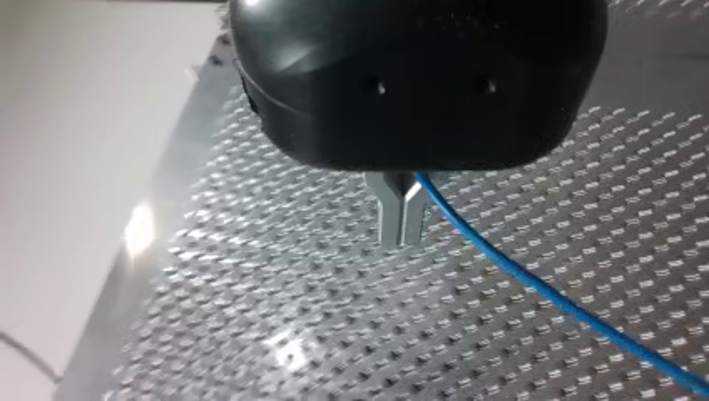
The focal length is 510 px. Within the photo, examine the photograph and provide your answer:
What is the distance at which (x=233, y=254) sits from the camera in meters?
0.448

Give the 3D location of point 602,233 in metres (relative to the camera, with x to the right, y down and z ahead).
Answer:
(0.189, 0.013, 0.397)

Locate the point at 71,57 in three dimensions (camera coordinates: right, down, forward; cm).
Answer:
(-35.1, -19.3, 61.9)

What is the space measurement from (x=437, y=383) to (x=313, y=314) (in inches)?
4.32

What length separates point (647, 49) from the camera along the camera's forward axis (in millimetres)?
471

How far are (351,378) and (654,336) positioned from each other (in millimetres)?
217

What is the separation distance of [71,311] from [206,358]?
0.466 ft

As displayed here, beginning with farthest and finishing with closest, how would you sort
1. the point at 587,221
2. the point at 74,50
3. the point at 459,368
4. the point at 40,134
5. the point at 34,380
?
1. the point at 74,50
2. the point at 40,134
3. the point at 34,380
4. the point at 587,221
5. the point at 459,368

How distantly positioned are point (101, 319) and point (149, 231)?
0.087 meters

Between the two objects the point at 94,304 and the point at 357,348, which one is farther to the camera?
the point at 94,304

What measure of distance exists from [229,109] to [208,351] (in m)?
0.250

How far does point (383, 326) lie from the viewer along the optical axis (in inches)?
15.53

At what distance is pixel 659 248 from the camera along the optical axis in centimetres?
38.5

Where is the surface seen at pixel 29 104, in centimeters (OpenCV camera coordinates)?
(-38.4, -13.0, 59.0)

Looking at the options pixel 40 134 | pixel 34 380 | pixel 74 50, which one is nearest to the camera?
pixel 34 380

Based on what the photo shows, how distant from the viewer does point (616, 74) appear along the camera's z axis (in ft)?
1.522

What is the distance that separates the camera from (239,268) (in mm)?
440

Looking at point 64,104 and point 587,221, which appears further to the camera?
point 64,104

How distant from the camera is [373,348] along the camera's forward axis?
388 mm

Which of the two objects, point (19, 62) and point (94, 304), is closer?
point (94, 304)

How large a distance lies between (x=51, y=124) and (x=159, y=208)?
200mm

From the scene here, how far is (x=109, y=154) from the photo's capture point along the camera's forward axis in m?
0.533

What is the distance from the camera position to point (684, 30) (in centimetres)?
47.2
